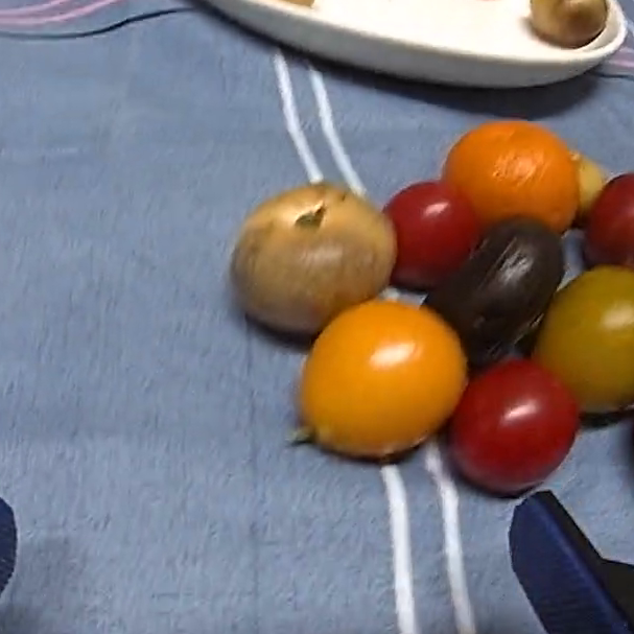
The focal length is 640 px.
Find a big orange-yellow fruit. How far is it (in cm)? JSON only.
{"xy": [384, 376], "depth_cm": 13.6}
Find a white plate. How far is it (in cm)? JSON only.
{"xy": [384, 14], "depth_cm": 30.3}
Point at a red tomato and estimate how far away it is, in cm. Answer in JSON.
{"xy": [518, 414], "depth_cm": 13.4}
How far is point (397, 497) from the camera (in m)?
0.14
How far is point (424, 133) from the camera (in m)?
0.24
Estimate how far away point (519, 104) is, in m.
0.26
